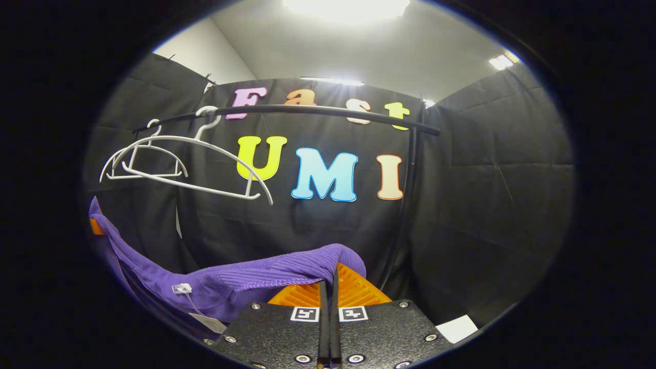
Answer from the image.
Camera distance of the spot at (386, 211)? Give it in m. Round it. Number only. 0.93
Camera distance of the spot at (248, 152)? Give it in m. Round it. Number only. 0.94
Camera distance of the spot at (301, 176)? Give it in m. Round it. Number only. 0.90
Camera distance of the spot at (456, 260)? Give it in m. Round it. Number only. 0.53
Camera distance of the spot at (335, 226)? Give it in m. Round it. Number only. 0.89
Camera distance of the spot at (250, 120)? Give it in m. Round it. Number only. 0.95
